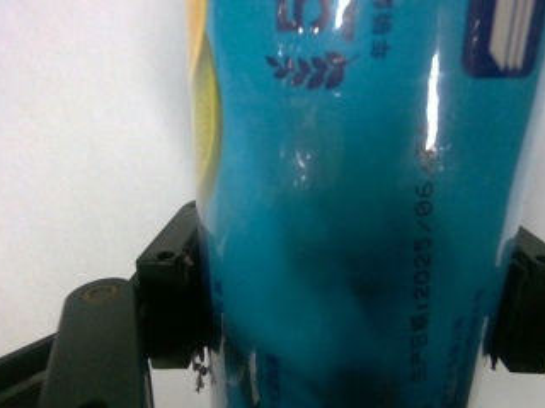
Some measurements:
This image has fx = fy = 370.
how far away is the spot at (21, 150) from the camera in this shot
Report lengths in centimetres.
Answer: 12.2 cm
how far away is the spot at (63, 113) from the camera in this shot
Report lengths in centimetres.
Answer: 11.9 cm
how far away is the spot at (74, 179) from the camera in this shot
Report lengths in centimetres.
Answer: 12.4 cm
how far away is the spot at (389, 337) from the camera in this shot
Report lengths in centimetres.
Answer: 5.2 cm
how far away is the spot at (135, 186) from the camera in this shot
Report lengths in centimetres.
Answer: 12.5 cm
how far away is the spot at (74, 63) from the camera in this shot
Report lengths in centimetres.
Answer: 11.6 cm
